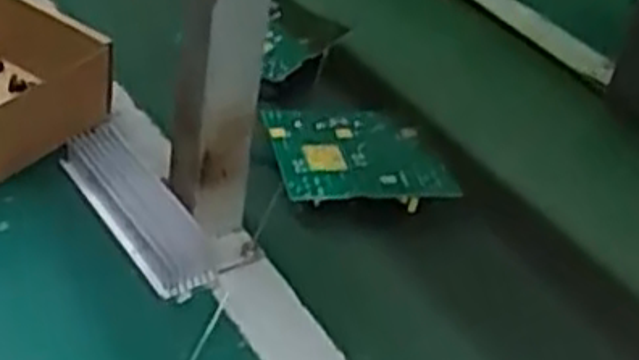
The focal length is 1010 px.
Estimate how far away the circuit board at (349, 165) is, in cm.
78.5
